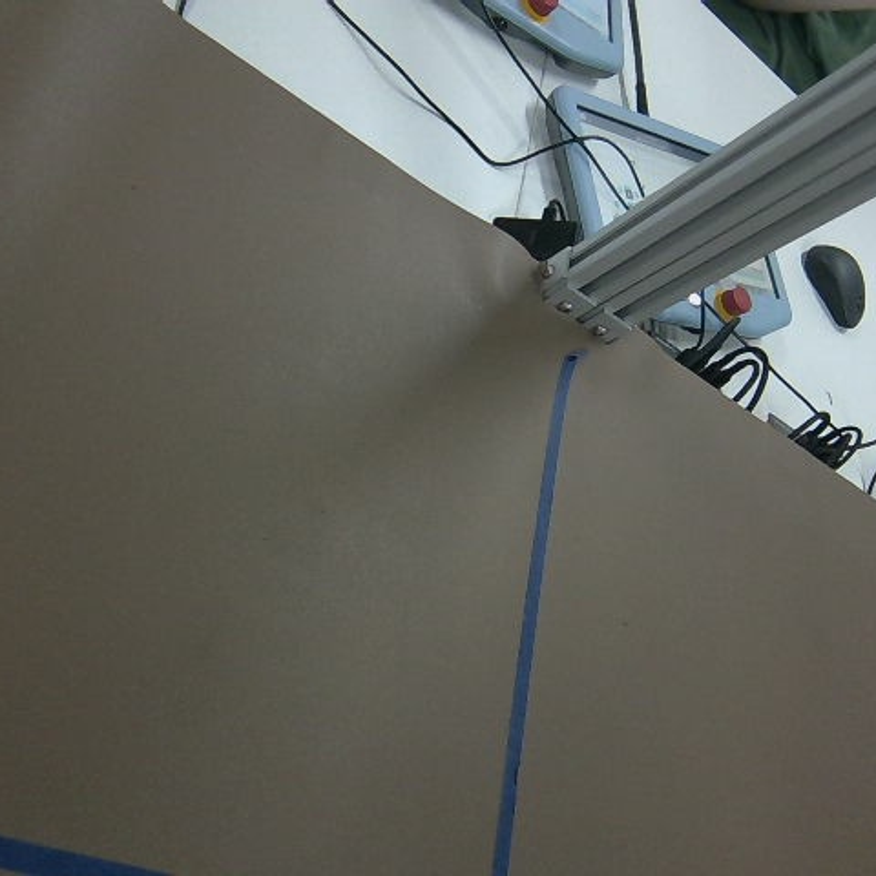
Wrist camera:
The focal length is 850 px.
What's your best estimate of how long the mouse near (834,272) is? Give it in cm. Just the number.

10.0

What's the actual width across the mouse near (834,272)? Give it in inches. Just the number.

2.3

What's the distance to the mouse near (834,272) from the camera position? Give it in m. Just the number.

1.010

